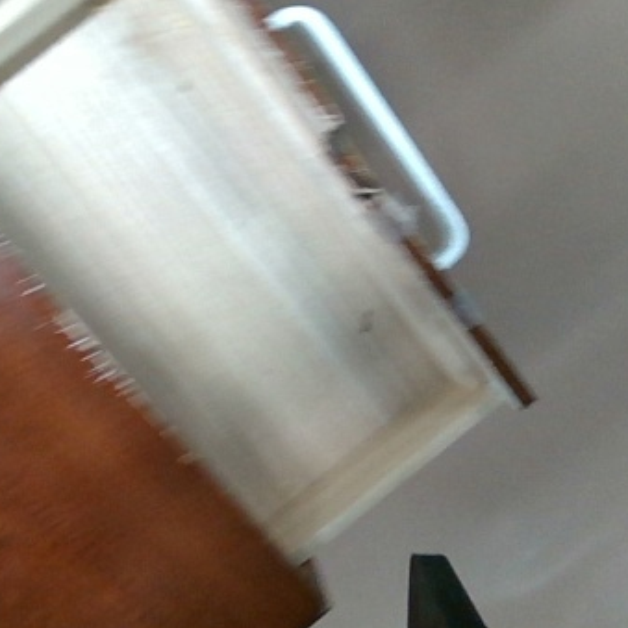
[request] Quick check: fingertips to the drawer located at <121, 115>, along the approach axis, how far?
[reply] 0.249 m
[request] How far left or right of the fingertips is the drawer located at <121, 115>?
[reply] 0.059 m to the left
